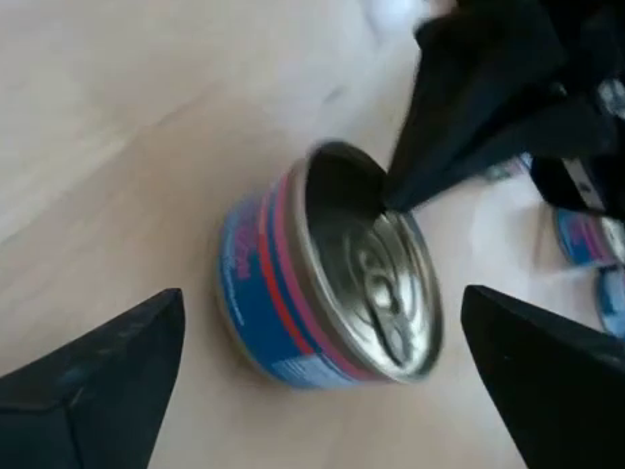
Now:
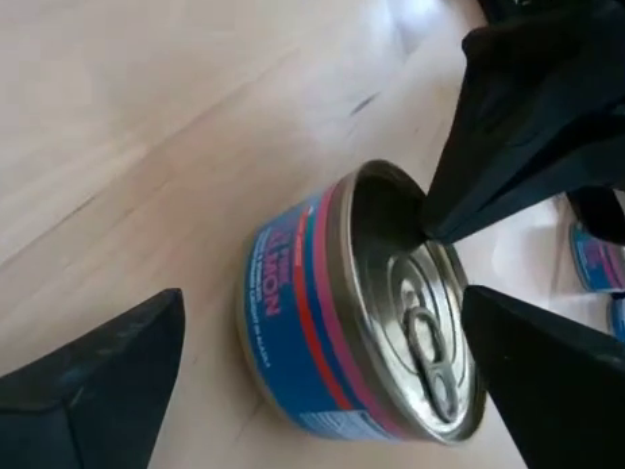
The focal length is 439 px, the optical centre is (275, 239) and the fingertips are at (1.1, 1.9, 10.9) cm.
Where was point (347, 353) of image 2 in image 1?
[308, 312]
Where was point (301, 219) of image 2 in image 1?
[268, 196]
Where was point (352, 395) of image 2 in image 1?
[315, 343]
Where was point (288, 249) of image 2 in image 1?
[254, 225]
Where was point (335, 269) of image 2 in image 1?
[293, 242]
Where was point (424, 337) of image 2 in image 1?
[381, 294]
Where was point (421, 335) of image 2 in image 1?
[378, 293]
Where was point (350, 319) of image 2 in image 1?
[308, 284]
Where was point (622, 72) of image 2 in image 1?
[544, 52]
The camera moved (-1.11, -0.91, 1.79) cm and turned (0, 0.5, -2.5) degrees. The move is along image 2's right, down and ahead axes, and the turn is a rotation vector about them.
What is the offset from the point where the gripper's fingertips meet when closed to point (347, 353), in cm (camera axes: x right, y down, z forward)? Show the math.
Same point in image 1: (308, 312)
Lens distortion: small
Without the rotation = (308, 312) rotated by (0, -0.5, 2.5) degrees = (301, 313)
Parallax in x = 301 − 347 = -46 px
Pixels from centre = 301 − 275 = 26 px
Depth = (focal length × move right − pixels from centre × move ahead) ÷ parallax = (439 × (-1.11) − 26 × 1.79) ÷ (-46) = (-487.29 − 46.54) ÷ (-46) = -533.83 ÷ (-46) = 11.6 cm
Right of the camera = (x − centre x) × depth ÷ focal length = (347 − 275) × 11.6 ÷ 439 = 1.9 cm
Down from the camera = (y − centre y) × depth ÷ focal length = (353 − 239) × 11.6 ÷ 439 = 3.0 cm
From the fingertips = (right, down, depth) − fingertips = (1.9, 3.0, 11.6) − (1.1, 1.9, 10.9) = (0.8, 1.1, 0.7) cm
Is that point where the fingertips would close? maybe
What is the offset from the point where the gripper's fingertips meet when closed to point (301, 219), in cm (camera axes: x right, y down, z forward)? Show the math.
Same point in image 1: (268, 196)
Lens distortion: small
Without the rotation = (268, 196) rotated by (0, -0.5, 2.5) degrees = (266, 196)
Parallax in x = 266 − 301 = -35 px
Pixels from centre = 266 − 275 = -9 px
Depth = (focal length × move right − pixels from centre × move ahead) ÷ parallax = (439 × (-1.11) − (-9) × 1.79) ÷ (-35) = (-487.29 − (-16.11)) ÷ (-35) = -471.18 ÷ (-35) = 13.5 cm
Right of the camera = (x − centre x) × depth ÷ focal length = (301 − 275) × 13.5 ÷ 439 = 0.8 cm
Down from the camera = (y − centre y) × depth ÷ focal length = (219 − 239) × 13.5 ÷ 439 = -0.6 cm
From the fingertips = (right, down, depth) − fingertips = (0.8, -0.6, 13.5) − (1.1, 1.9, 10.9) = (-0.3, -2.5, 2.6) cm
Is that point where the fingertips would close? no
